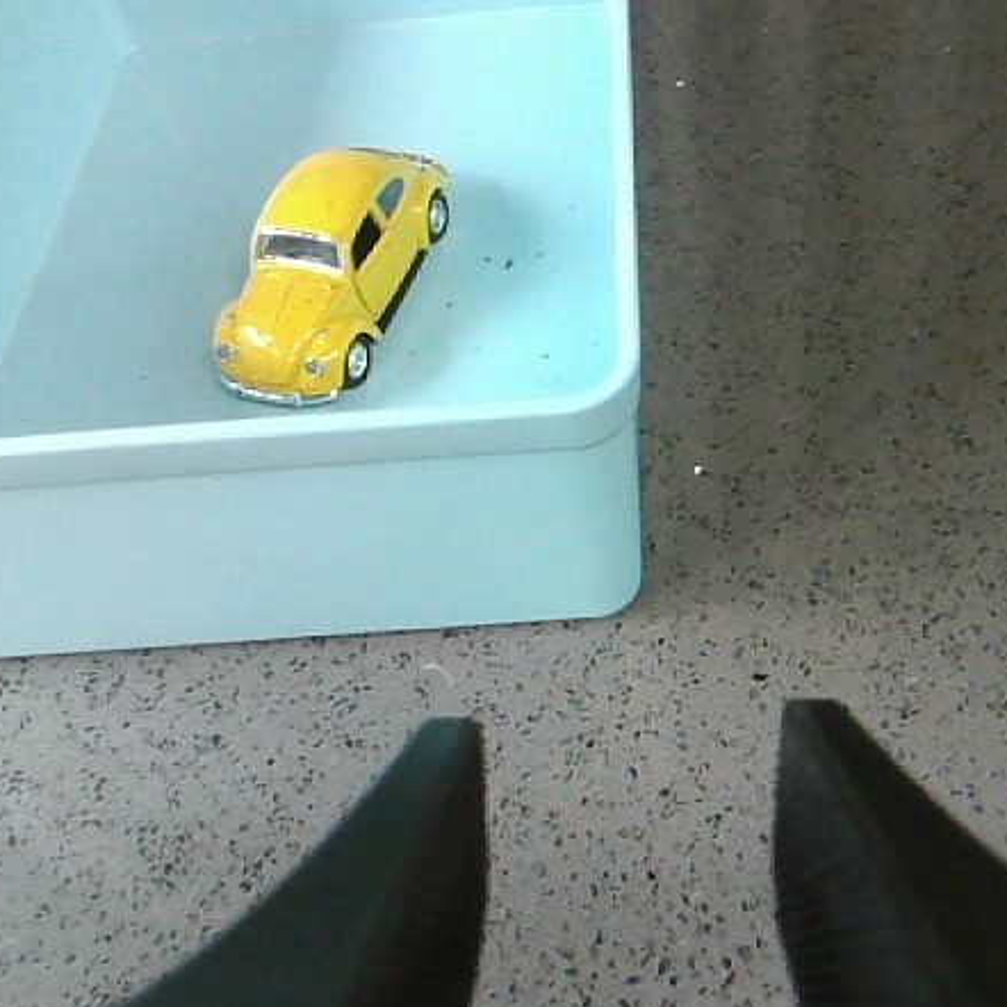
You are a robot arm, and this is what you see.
What's the distance from my viewpoint to the yellow beetle at (351, 222)? In inches, please. Reply in plain English.
Answer: Close to 14.0 inches.
i need the depth for the box at (119, 506)
In inches, please. Reply in plain English.
Answer: Maybe 9.7 inches.
real length of the yellow beetle at (351, 222)? In inches, please. Reply in plain English.
Answer: 3.7 inches.
